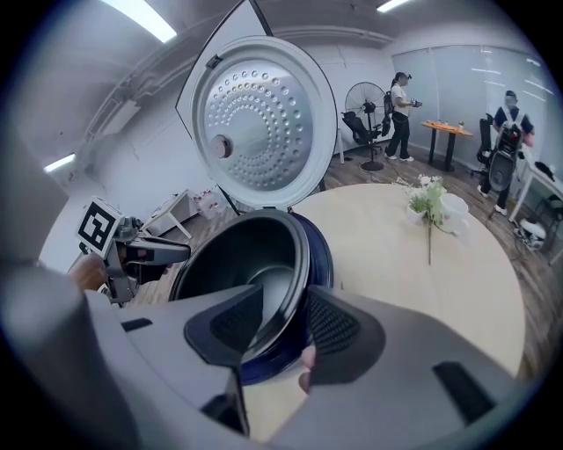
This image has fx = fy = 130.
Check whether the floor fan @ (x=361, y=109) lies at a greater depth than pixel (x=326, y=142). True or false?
True

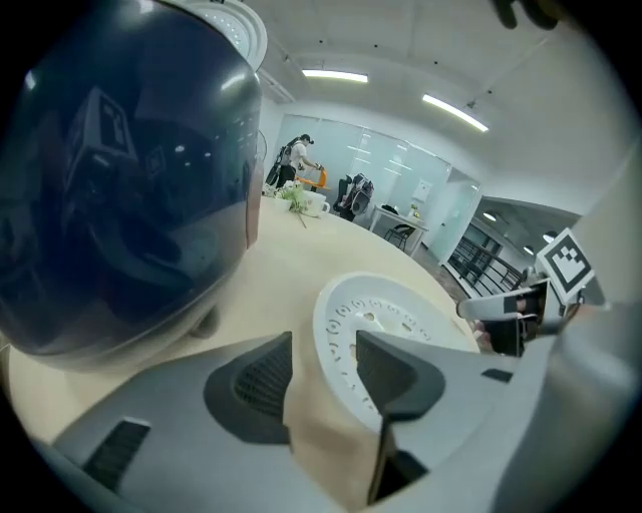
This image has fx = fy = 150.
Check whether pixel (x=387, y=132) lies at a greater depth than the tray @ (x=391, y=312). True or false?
True

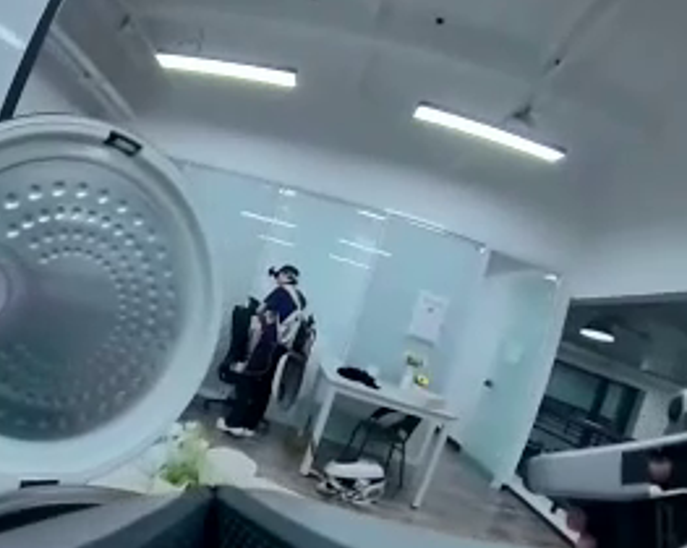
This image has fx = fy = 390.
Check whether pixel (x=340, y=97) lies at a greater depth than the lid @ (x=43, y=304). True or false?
True

